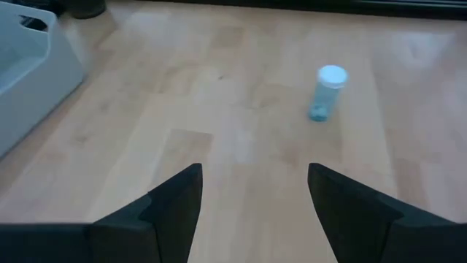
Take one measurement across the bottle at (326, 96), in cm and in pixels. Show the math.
Physical span ≈ 6.3 cm
Edge pixels: (321, 121), (334, 65)
Span in the image = √((334 − 321)² + (121 − 65)²) = 57 px
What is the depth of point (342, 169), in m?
0.235
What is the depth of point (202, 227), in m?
0.208
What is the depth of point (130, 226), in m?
0.054
